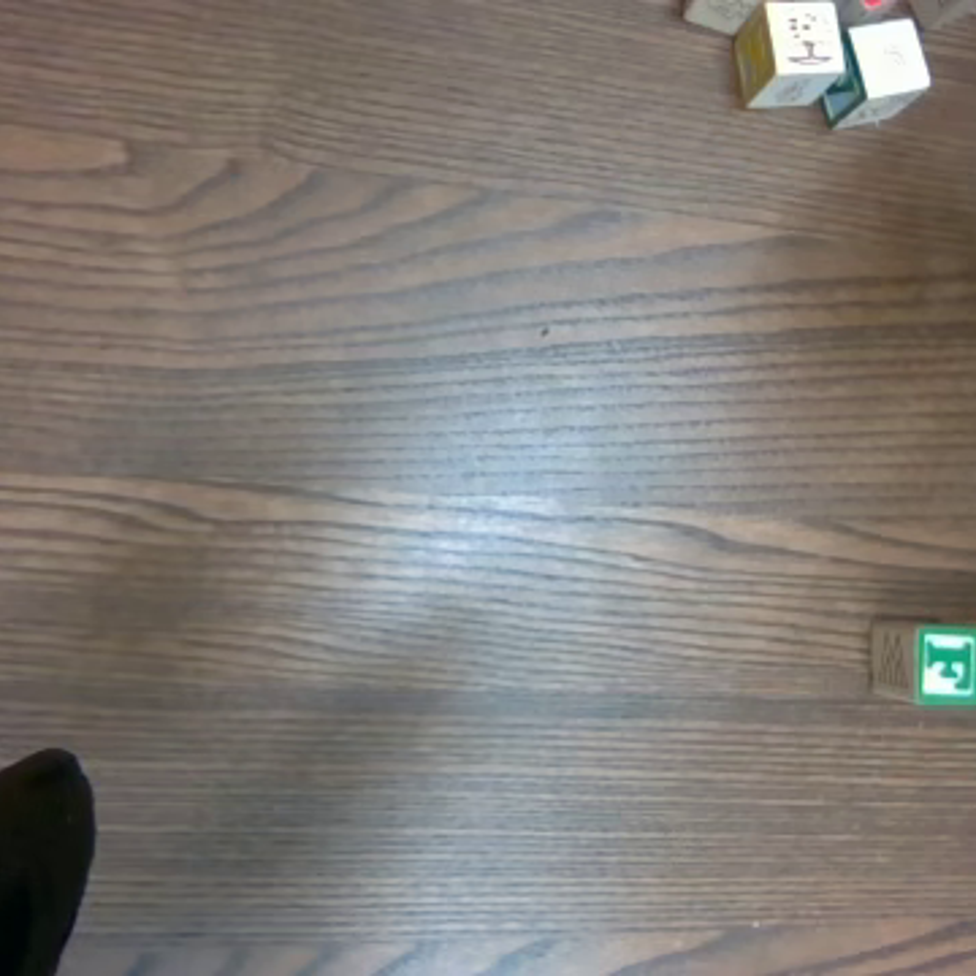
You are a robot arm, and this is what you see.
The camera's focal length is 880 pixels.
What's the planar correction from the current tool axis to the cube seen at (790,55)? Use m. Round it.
It's 0.10 m right and 0.07 m up.
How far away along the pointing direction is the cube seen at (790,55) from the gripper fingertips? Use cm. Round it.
Roughly 31 cm ahead of the tips.
